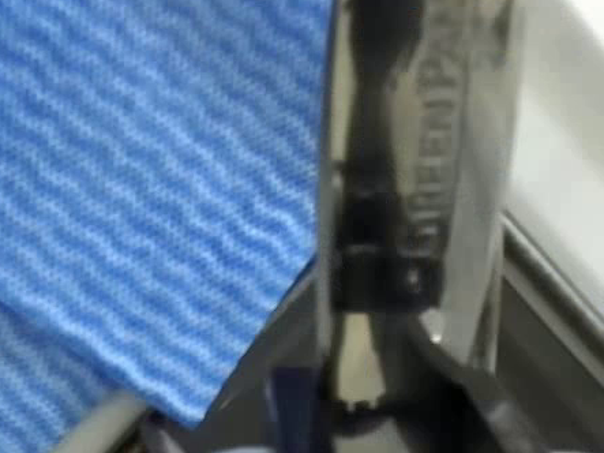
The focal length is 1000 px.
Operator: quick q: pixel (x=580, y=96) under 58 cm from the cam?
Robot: Yep
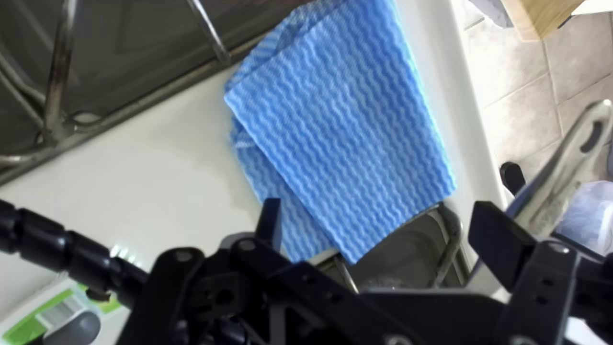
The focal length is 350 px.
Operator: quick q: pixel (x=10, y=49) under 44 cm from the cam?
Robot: Yep
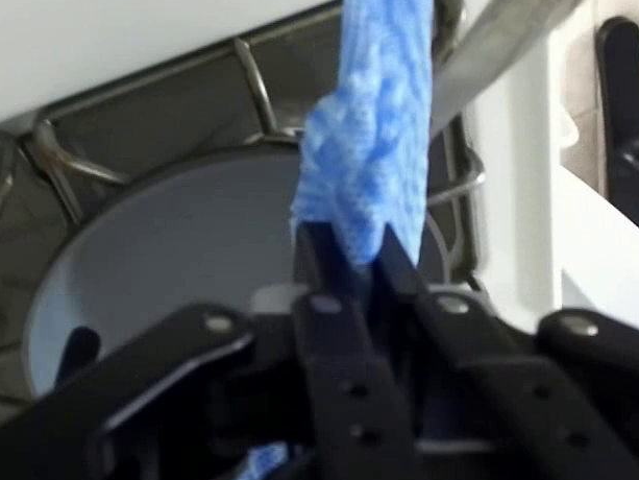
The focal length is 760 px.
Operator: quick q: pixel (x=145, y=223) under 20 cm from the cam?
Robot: Nope
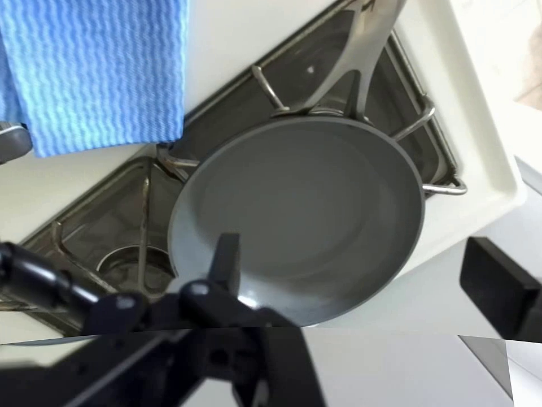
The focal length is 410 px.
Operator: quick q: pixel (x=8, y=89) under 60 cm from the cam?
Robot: Yep
